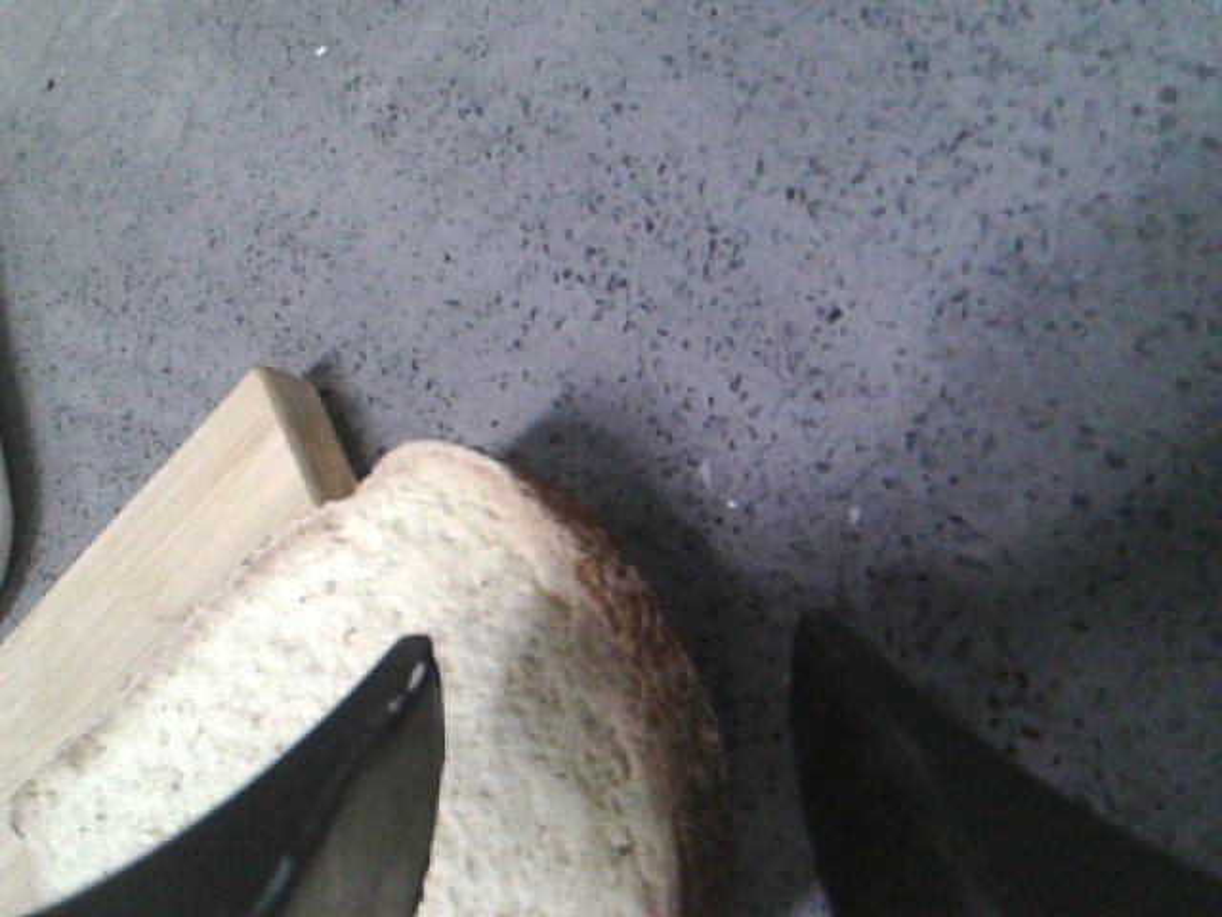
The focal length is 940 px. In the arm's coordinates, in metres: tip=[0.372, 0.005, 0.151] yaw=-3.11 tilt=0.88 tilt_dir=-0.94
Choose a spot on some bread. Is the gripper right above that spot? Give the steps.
Bread: at (579, 807)
Going straight down, the gripper lands at: (691, 700)
Gap right in the image: about -0.016 m
Gap up in the image: about -0.013 m
Image right, in the arm's axes = (cos(yaw), sin(yaw)) = (cos(-3.11), sin(-3.11)) = (-1.000, -0.032)
Image up, in the arm's axes = (-sin(yaw), cos(yaw)) = (0.032, -1.000)
Move = gap right * image right + gap up * image up = -0.016 * (-1.000, -0.032) + (-0.013) * (0.032, -1.000) = (0.016, 0.014) m
Target = tip + move = (0.372, 0.005) + (0.016, 0.014) = (0.388, 0.019) m
Length of the move = sqrt(0.016^2 + 0.014^2) = 0.021 m
Lined up (within 0.02 m)? 0.021 >= 0.02, so no
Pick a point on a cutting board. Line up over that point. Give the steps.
Cutting board: at (260, 463)
Going straight down, the gripper lands at: (691, 700)
Gap right in the image: about -0.111 m
Gap up in the image: about 0.057 m
Image right, in the arm's axes = (cos(yaw), sin(yaw)) = (cos(-3.11), sin(-3.11)) = (-1.000, -0.032)
Image up, in the arm's axes = (-sin(yaw), cos(yaw)) = (0.032, -1.000)
Move = gap right * image right + gap up * image up = -0.111 * (-1.000, -0.032) + 0.057 * (0.032, -1.000) = (0.113, -0.053) m
Target = tip + move = (0.372, 0.005) + (0.113, -0.053) = (0.485, -0.048) m
Length of the move = sqrt(0.113^2 + (-0.053)^2) = 0.125 m
Already lined up (within 0.02 m)? 0.125 >= 0.02, so no
